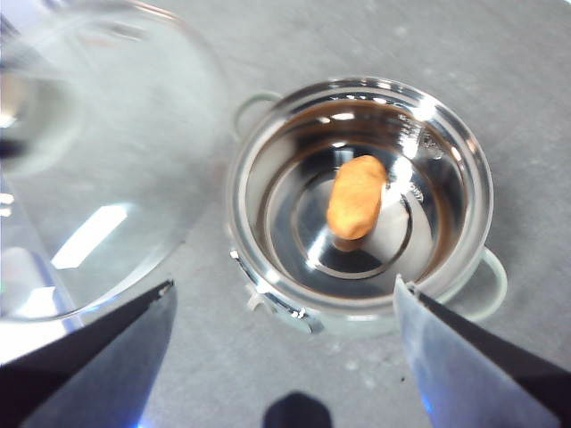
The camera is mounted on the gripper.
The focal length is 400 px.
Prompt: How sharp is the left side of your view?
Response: Blurry, with bright reflections

Prompt: Depth reading at the spot at column 501, row 124 (inches)?
Response: 20

Prompt: what is distance between the spot at column 377, row 372 and the spot at column 183, row 111
Give it in inches.
Response: 17

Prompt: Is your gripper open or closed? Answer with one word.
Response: Open

Prompt: Please identify which of the orange-brown potato at column 356, row 197 and the spot at column 16, row 295 is nearest the camera.
Response: orange-brown potato at column 356, row 197

Prompt: Quick one: depth of the spot at column 377, row 372 (inches)?
Response: 17

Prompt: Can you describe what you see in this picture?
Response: A shiny metal pot with an orange-brown, potato-like object inside sits on a grey surface, with a blurry clear lid at the left and two dark gripper fingers at the bottom.

